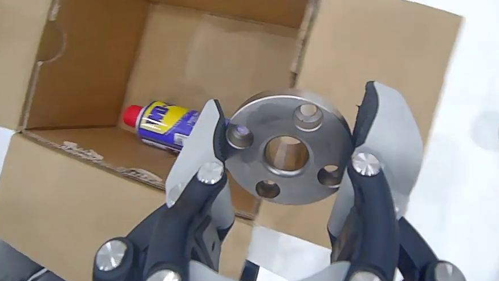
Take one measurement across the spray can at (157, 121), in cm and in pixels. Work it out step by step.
Physical size ≈ 6.2 cm
Edges: (150, 145), (164, 103)
Apparent size = √((164 - 150)² + (145 - 103)²) = 44 px
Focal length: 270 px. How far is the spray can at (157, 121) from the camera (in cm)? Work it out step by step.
Distance from the camera = focal length · physical size / apparent size = 270 · 6.2 / 44 = 38.0 cm
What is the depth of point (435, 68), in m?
0.229
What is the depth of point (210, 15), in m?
0.429
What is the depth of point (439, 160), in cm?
36.0
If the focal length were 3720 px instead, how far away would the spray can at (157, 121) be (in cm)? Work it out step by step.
Distance from the camera = focal length · physical size / apparent size = 3720 · 6.2 / 44 = 524.2 cm
